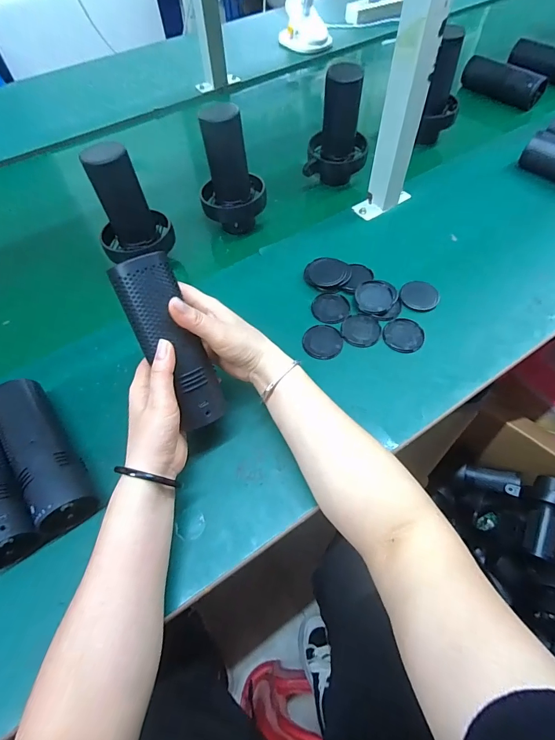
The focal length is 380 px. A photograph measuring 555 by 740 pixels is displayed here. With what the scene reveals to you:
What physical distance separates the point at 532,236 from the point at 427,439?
385 mm

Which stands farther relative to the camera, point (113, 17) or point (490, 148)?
point (113, 17)

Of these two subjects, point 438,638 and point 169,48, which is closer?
point 438,638

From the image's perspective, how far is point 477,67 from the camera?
0.778 m

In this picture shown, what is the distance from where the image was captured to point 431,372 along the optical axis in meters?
0.457

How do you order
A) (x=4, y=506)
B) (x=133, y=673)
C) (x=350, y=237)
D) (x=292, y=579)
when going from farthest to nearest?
(x=292, y=579) > (x=350, y=237) > (x=4, y=506) > (x=133, y=673)

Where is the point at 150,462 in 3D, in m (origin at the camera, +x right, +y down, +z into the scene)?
(-0.109, 0.080, 0.328)

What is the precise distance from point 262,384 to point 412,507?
0.179 meters

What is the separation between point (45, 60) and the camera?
136.3cm

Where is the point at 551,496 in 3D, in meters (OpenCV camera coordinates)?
(0.544, 0.252, 0.754)

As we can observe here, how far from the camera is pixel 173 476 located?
0.349 m

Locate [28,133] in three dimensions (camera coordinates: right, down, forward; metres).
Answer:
(-0.570, -0.541, 0.866)

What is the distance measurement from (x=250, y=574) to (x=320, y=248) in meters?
0.823

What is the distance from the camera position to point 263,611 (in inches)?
37.32

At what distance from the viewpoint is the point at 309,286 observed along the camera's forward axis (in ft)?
1.717

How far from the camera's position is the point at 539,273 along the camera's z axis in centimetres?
54.0

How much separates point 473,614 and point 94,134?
1037 mm

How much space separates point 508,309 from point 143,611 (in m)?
0.540

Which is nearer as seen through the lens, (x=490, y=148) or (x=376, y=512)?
(x=376, y=512)

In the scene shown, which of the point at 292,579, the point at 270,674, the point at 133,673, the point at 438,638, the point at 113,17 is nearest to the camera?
the point at 438,638

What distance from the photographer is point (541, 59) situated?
0.820 metres

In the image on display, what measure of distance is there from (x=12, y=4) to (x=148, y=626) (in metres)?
1.856

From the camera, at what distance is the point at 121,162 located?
447 mm
